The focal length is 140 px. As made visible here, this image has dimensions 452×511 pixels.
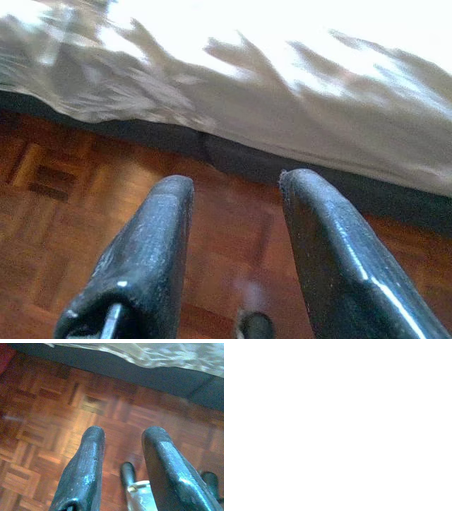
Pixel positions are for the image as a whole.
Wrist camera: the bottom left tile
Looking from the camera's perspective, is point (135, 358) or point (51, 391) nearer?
point (135, 358)

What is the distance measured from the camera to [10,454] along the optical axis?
0.721 metres

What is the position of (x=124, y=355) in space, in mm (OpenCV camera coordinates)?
(34, -227, 443)

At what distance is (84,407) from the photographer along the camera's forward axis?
0.725 metres

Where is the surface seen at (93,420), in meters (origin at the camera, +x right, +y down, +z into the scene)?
(-0.101, -0.034, 0.713)

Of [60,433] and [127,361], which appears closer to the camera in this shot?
[127,361]

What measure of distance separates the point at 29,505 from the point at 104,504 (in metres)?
0.363

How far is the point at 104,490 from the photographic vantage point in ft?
2.155

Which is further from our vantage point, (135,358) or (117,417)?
(117,417)

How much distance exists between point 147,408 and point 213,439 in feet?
1.107

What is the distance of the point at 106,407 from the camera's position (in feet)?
2.349

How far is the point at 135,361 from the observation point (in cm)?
43.8

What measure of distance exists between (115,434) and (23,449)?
1.575 ft

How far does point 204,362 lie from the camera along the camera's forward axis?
1.278 feet

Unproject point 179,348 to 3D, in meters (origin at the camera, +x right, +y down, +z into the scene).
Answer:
(0.171, -0.203, 0.361)

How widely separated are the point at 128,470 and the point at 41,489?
0.434 meters

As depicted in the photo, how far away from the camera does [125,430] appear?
0.692 m

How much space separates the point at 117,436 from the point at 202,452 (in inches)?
15.84

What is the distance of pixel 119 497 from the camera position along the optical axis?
2.117 ft

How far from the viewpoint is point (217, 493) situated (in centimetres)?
58.5

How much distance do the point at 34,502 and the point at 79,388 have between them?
23.97 inches
